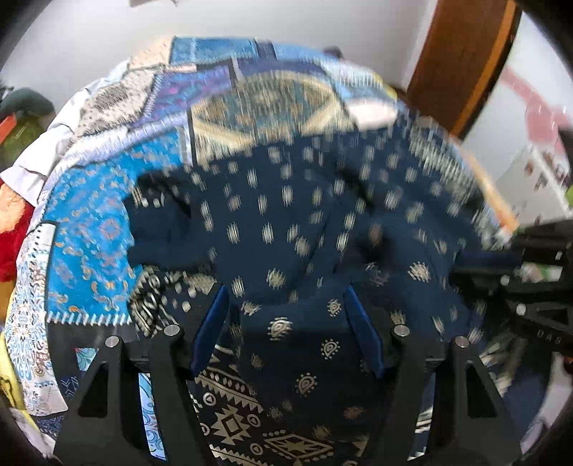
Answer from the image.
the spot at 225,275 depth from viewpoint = 16.0 centimeters
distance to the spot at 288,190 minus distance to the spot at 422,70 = -117.8 centimeters
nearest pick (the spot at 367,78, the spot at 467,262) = the spot at 467,262
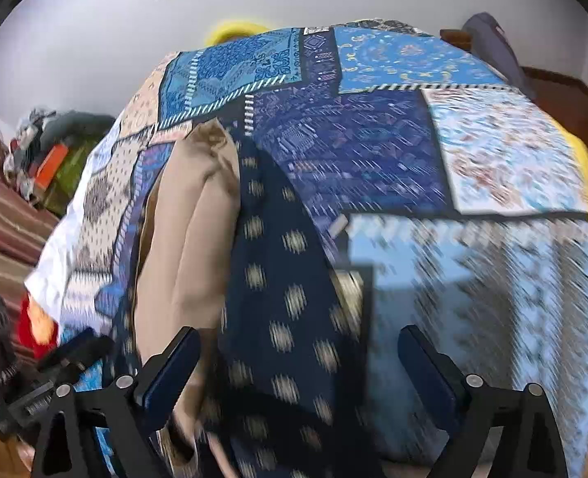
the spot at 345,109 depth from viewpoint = 20.0 centimeters
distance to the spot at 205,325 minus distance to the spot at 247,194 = -2.6 centimeters
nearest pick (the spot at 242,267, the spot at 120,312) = the spot at 242,267
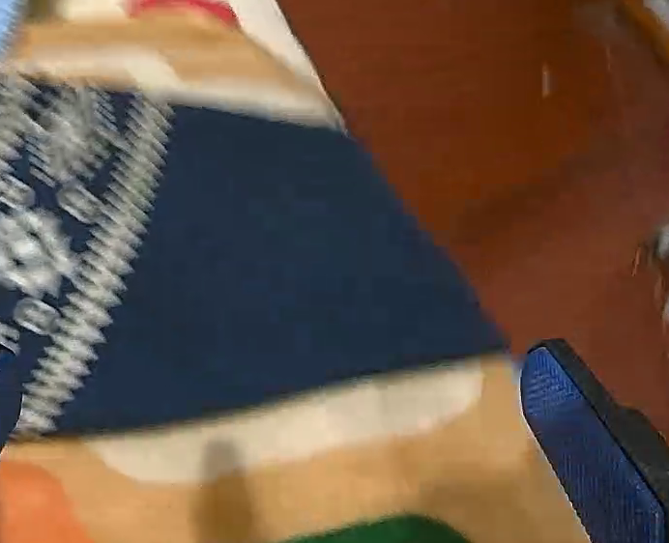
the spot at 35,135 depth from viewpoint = 21.7 centimeters
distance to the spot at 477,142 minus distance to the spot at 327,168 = 64.2 centimeters
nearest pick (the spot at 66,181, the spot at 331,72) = the spot at 66,181
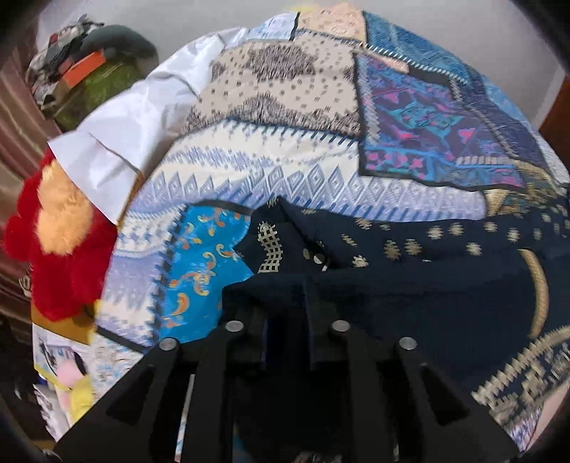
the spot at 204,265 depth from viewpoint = 14.7 centimeters
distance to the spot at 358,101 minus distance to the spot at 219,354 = 16.8 centimeters
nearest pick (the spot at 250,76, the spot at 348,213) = the spot at 348,213
